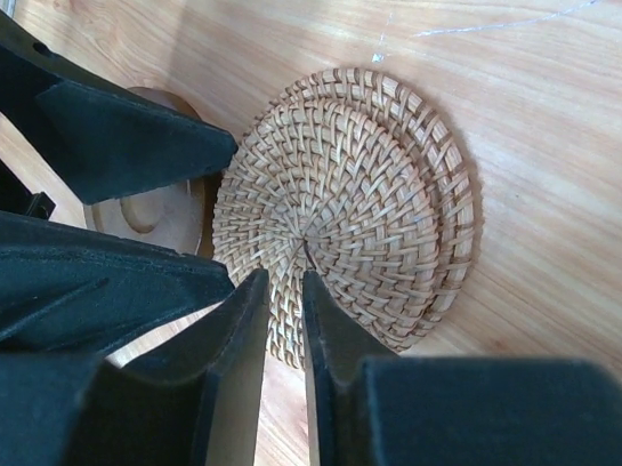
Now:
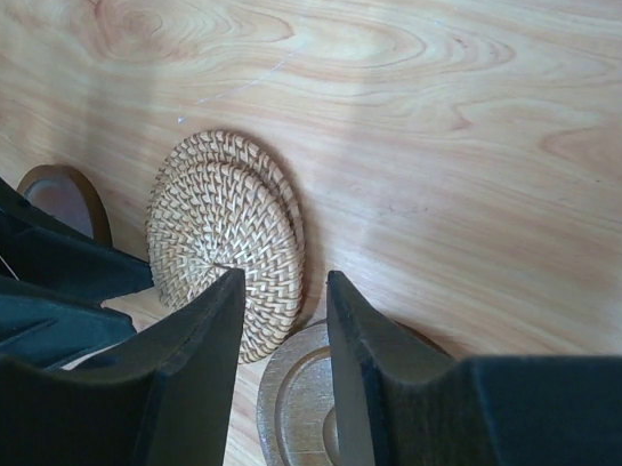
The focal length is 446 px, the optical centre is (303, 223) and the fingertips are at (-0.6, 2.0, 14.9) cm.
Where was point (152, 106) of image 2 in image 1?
[325, 28]
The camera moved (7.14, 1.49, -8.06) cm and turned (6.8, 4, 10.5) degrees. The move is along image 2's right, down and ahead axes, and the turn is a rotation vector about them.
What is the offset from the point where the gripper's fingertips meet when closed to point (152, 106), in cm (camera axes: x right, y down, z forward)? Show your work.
In image 1: (325, 28)
Lens distortion: small
With the camera's turn undone = (325, 28) rotated by (-6.8, -4, -10.5) degrees = (264, 90)
Disparity in x = 264 - 152 = 112 px
Pixels from centre = 264 - 303 = -39 px
Depth = (focal length * move right - pixels from centre * move ahead) / disparity = (446 * 7.14 - (-39) * (-8.06)) / 112 = (3184.44 - 314.34) / 112 = 2870.1 / 112 = 25.6 cm
Right of the camera = (x - centre x) * depth / focal length = (152 - 303) * 25.6 / 446 = -8.7 cm
Down from the camera = (y - centre y) * depth / focal length = (106 - 223) * 25.6 / 446 = -6.7 cm
From the fingertips = (right, down, depth) - fingertips = (-8.7, -6.7, 25.6) - (-0.6, 2.0, 14.9) = (-8.1, -8.7, 10.7) cm
Between the fingers? no
